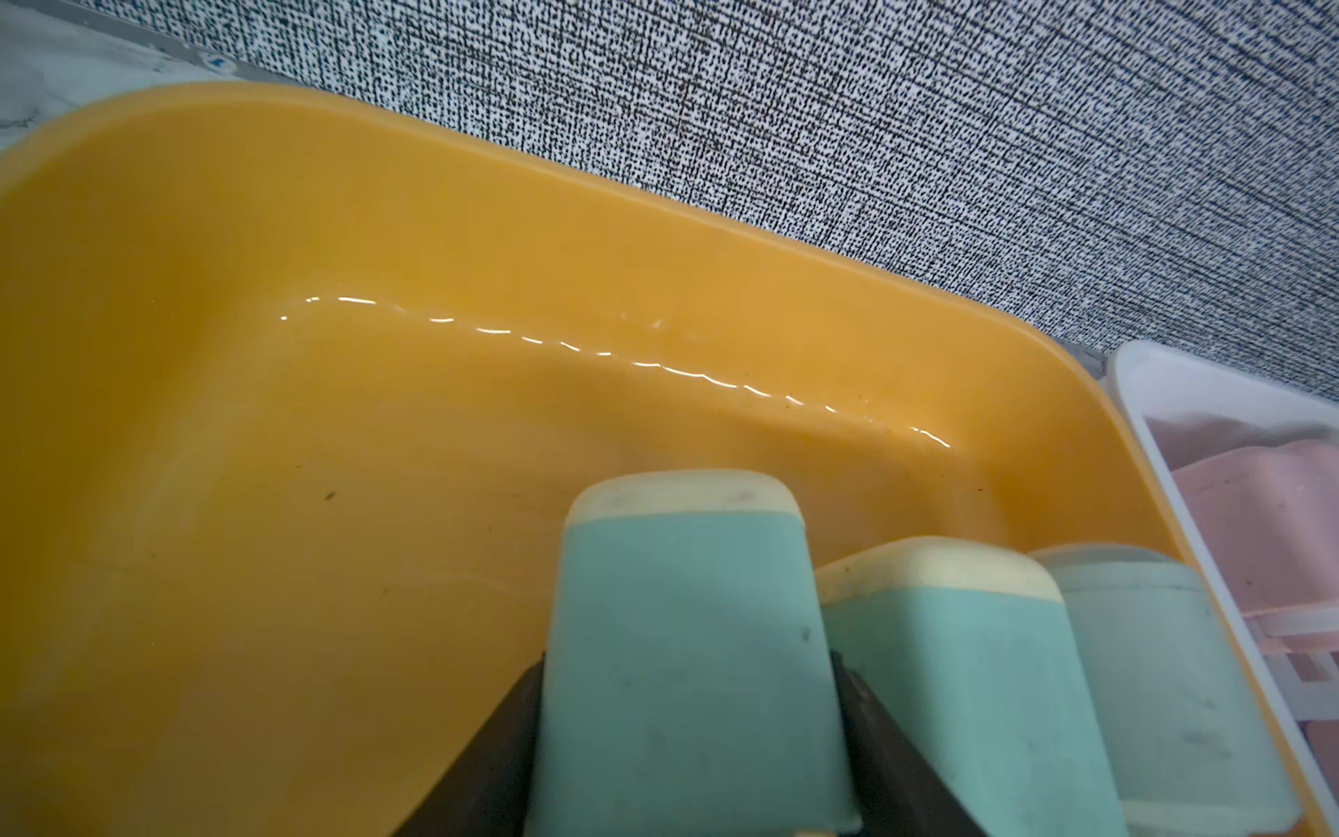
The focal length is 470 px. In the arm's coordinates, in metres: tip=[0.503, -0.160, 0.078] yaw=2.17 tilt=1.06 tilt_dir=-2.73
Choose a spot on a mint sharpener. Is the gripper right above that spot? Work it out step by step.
Mint sharpener: at (681, 581)
Going straight down, the gripper lands at: (685, 690)
Gap right in the image ≈ -0.009 m
Gap up in the image ≈ 0.013 m
Image right, in the arm's axes = (cos(yaw), sin(yaw)) = (cos(2.17), sin(2.17)) = (-0.564, 0.826)
Image up, in the arm's axes = (-sin(yaw), cos(yaw)) = (-0.826, -0.564)
Move = gap right * image right + gap up * image up = -0.009 * (-0.564, 0.826) + 0.013 * (-0.826, -0.564) = (-0.006, -0.015) m
New position = tip + move = (0.503, -0.160) + (-0.006, -0.015) = (0.497, -0.175) m
Length of the move = sqrt((-0.006)^2 + (-0.015)^2) = 0.016 m
Lined up (within 0.02 m)? 0.016 < 0.02, so yes
